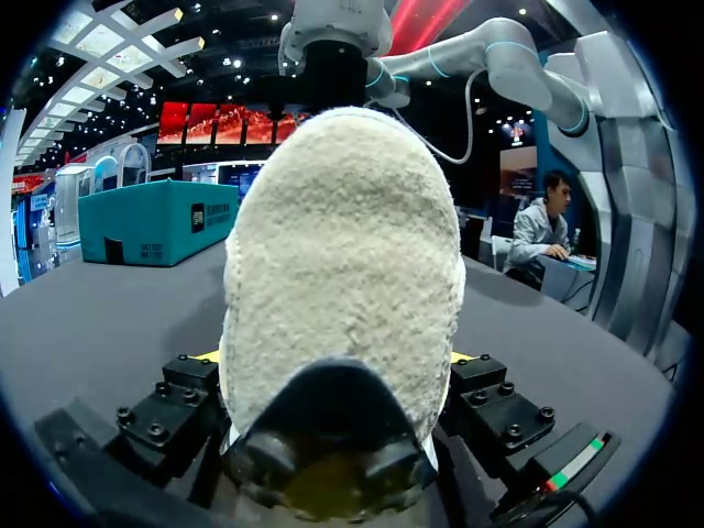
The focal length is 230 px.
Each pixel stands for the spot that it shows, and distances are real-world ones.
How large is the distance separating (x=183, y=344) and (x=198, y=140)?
20.297ft

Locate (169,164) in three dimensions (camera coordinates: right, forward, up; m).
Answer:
(-4.301, 4.215, 2.426)

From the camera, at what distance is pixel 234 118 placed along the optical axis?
4458 millimetres

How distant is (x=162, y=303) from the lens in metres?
0.195

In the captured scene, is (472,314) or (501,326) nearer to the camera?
(501,326)

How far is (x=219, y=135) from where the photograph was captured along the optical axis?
4466 mm

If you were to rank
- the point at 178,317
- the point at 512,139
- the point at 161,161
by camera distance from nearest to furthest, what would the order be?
the point at 178,317 → the point at 512,139 → the point at 161,161

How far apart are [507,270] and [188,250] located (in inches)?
65.77

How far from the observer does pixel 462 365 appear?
7.6cm

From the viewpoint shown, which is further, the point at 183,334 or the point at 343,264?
the point at 183,334

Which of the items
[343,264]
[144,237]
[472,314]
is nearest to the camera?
[343,264]

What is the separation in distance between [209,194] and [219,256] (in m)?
0.153

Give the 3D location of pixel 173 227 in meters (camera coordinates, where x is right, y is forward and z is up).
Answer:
(-0.274, 0.300, 0.056)

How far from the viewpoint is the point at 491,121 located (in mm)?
3281

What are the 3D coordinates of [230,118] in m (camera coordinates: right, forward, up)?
(-2.764, 4.421, 3.528)

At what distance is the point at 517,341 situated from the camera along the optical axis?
0.537 feet

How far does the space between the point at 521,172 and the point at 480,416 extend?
174.60 inches

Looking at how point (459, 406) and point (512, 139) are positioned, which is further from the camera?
point (512, 139)

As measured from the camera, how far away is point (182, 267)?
308mm

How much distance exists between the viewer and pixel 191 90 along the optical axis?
3419mm

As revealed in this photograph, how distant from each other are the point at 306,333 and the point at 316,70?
0.217 meters

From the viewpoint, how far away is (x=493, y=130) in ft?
10.797

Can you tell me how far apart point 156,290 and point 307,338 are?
0.279 meters
